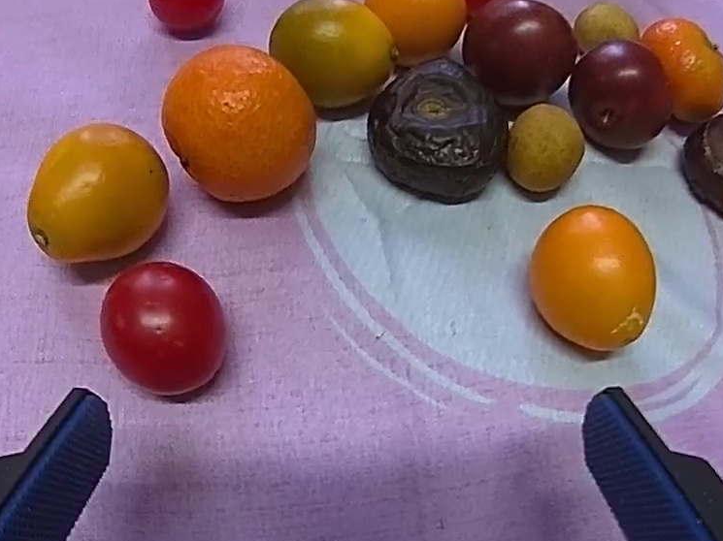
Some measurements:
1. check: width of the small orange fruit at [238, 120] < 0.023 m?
nope
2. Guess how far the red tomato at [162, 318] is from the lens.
0.129 m
